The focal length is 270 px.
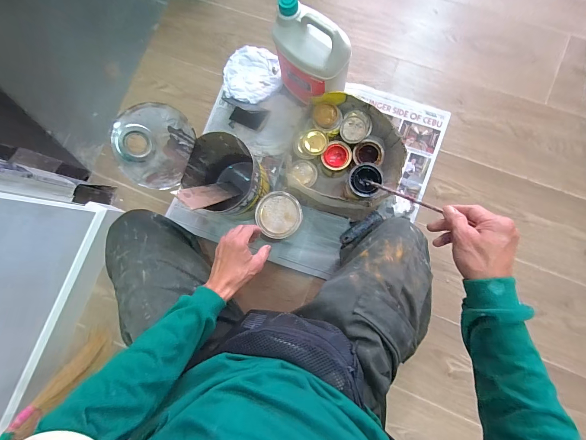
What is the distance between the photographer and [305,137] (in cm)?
65.7

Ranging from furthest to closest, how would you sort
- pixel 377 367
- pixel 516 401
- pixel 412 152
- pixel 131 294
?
1. pixel 412 152
2. pixel 131 294
3. pixel 377 367
4. pixel 516 401

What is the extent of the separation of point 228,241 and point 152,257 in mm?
184

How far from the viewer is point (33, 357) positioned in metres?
0.671

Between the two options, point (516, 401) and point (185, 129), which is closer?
point (516, 401)

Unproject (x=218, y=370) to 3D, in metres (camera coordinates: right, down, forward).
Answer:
(-0.100, 0.202, 0.364)

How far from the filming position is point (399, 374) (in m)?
0.677

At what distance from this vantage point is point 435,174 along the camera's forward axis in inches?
28.19

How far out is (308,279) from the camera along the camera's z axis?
72.1cm

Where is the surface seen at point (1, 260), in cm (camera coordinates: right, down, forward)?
(-58.0, 8.1, 54.1)

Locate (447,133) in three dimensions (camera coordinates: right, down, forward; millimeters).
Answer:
(415, -233, 732)

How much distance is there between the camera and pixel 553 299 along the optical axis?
667mm

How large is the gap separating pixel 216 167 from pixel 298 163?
0.692 ft

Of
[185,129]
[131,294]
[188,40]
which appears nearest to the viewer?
[131,294]

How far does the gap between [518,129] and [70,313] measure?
1258mm

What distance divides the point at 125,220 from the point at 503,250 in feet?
2.132

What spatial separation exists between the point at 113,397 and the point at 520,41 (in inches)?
44.43

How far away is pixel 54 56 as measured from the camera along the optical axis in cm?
89.6

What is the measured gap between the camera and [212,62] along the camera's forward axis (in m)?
0.823

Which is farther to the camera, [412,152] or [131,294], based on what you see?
[412,152]

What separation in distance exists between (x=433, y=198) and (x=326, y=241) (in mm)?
299

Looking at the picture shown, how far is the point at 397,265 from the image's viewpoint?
1.716 ft
